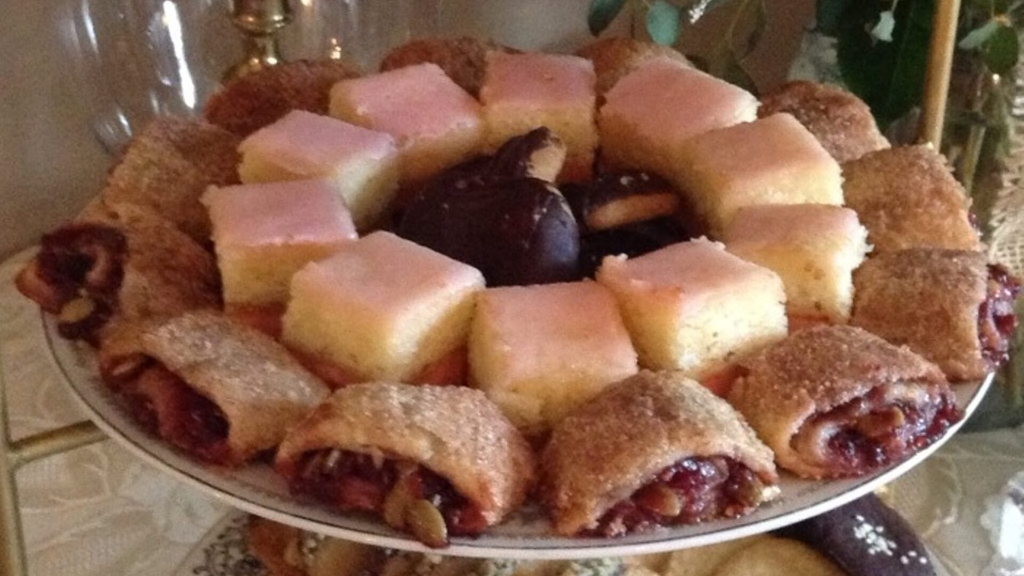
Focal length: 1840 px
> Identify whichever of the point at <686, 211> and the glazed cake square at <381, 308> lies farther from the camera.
The point at <686, 211>.
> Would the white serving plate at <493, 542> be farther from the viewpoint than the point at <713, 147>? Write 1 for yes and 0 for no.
0
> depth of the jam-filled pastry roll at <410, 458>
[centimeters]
Roughly 47.8 cm.
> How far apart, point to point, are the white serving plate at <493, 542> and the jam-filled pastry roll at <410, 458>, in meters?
Roughly 0.031 m.
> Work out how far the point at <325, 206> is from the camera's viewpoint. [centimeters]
Roughly 55.7 cm.
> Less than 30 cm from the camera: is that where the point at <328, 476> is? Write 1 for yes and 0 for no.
0
